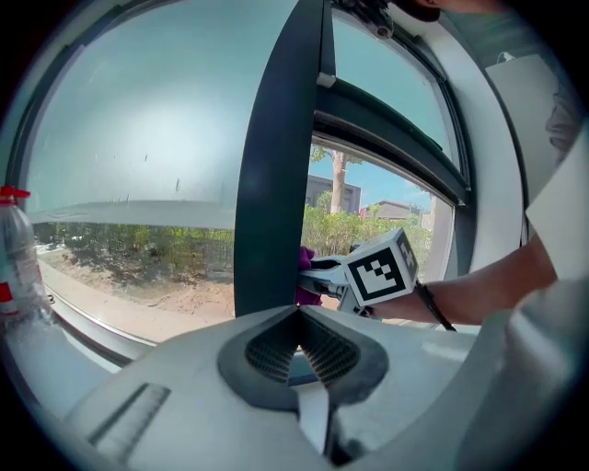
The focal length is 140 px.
1. Give the 3D distance separating the point at (x=253, y=319) and the point at (x=303, y=257). Answer in a sentence.
The Euclidean distance from the point at (x=253, y=319) to the point at (x=303, y=257) measures 16.8 cm.
2. Which has the larger distance to the camera, the point at (x=394, y=296) or the point at (x=253, y=319)? Answer in a sentence.
Of the two, the point at (x=394, y=296) and the point at (x=253, y=319), the farther is the point at (x=394, y=296).
3. What distance separates the point at (x=303, y=257) from the camera? Answer in a sentence.
The camera sees the point at (x=303, y=257) at a depth of 24.4 cm.
4. Which of the point at (x=237, y=274) and the point at (x=329, y=284) is at the greater distance from the camera? Answer in a sentence.
Of the point at (x=237, y=274) and the point at (x=329, y=284), the one sitting further away is the point at (x=329, y=284).
5. What's the distance from my viewpoint to the point at (x=263, y=249)? Answer in a sentence.
The point at (x=263, y=249) appears at a camera distance of 14.8 cm.
6. Can you tell how far the point at (x=388, y=124) is from the camera? Answer in a sentence.
In this image, the depth of the point at (x=388, y=124) is roughly 23.9 cm.
7. Length of the straight line joining the point at (x=388, y=124) and the point at (x=329, y=284)? Answer in a sentence.
The actual distance between the point at (x=388, y=124) and the point at (x=329, y=284) is close to 38.1 cm.
